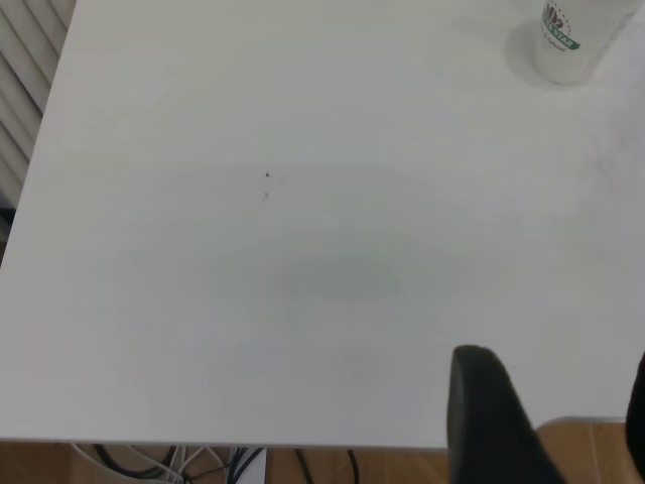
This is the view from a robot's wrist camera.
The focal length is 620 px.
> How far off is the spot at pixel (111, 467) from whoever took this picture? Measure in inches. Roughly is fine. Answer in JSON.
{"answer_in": 53}
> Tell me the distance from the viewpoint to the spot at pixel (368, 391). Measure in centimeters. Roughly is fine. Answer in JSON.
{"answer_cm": 48}
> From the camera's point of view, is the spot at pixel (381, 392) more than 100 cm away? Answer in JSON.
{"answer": false}
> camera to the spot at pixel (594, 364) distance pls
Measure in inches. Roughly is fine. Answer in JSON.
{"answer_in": 19}
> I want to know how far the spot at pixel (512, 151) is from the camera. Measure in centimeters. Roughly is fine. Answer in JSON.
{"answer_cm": 57}
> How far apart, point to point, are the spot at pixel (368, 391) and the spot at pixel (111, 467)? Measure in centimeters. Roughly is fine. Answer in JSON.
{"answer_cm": 107}
